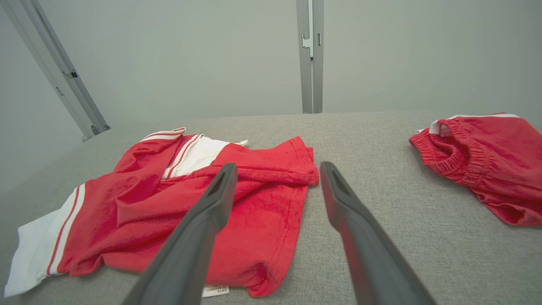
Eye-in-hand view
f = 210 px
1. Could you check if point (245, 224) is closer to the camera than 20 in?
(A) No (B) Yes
(B) Yes
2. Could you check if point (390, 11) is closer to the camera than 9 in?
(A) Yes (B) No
(B) No
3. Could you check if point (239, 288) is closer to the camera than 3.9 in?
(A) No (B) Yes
(A) No
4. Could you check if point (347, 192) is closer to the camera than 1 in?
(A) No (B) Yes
(A) No
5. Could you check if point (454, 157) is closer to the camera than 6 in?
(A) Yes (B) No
(B) No
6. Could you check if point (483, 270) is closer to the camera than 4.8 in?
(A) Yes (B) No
(B) No
